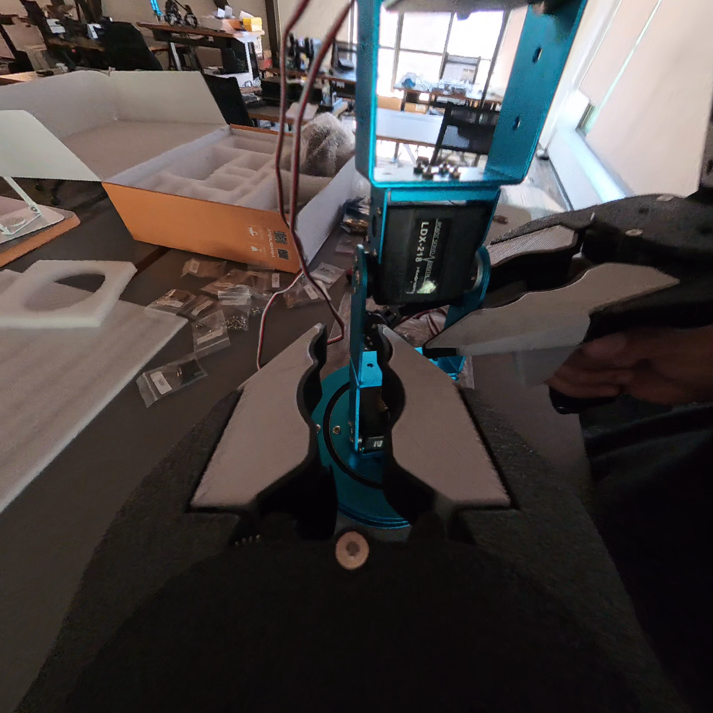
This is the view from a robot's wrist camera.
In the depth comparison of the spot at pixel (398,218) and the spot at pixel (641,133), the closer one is the spot at pixel (398,218).
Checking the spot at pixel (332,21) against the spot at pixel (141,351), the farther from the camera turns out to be the spot at pixel (332,21).
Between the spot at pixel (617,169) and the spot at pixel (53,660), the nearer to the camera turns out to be the spot at pixel (53,660).
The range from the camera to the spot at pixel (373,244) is 12.1cm.
